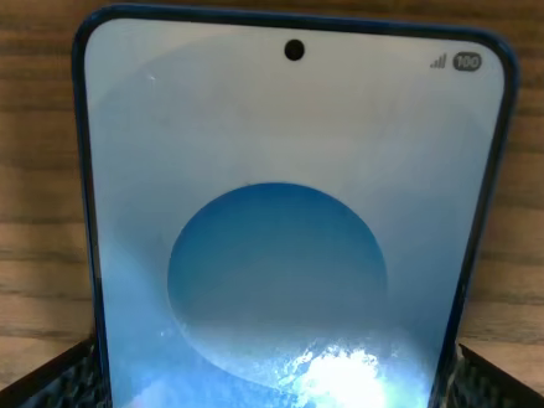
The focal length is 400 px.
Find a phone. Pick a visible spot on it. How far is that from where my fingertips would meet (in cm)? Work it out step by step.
Where the fingertips would meet: at (269, 366), depth ≈ 9.5 cm
Phone: at (293, 134), depth ≈ 6.8 cm
Ahead = object depth - fingertip depth = 6.8 - 9.5 = -2.7 cm
Right of the fingertips ≈ 0.4 cm
Down from the fingertips ≈ -4.9 cm
Straight-line distance = √(ahead² + right² + down²) = √((-2.7)² + 0.4² + (-4.9)²) = 5.6 cm
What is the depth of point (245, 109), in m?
0.067
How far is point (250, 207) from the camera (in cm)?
7.3
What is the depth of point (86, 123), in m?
0.069
